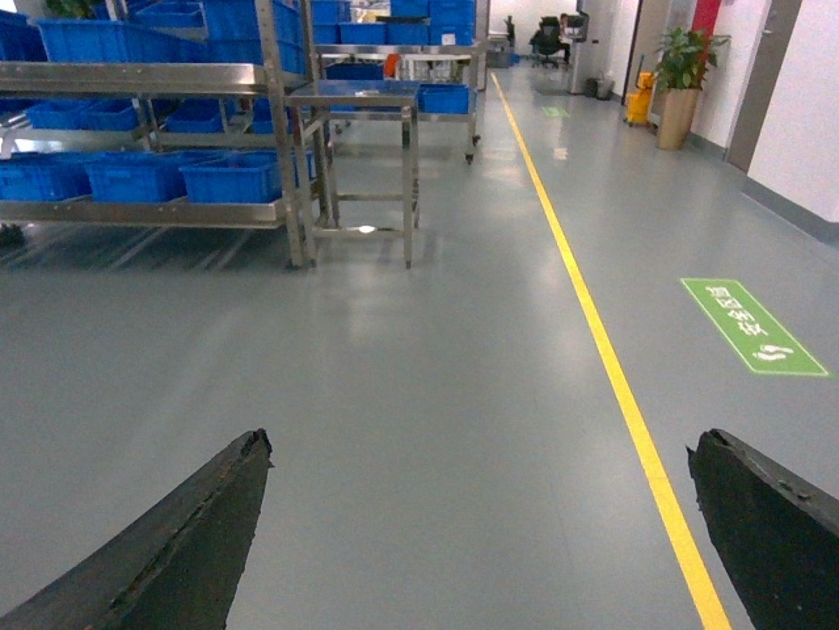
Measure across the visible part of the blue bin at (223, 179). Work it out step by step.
True span ≈ 39.2 cm
Edges: (186, 183), (279, 175)
Span in the image = √((279 - 186)² + (183 - 175)²) = 93 px
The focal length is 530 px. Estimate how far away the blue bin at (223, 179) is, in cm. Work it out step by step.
Depth = focal length × true span / span in the image = 530 × 39.2 / 93 = 223.4 cm
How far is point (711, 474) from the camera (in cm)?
9.4
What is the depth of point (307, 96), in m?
2.186
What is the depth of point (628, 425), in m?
1.605
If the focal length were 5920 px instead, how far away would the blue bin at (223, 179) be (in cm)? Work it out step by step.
Depth = focal length × true span / span in the image = 5920 × 39.2 / 93 = 2495.3 cm
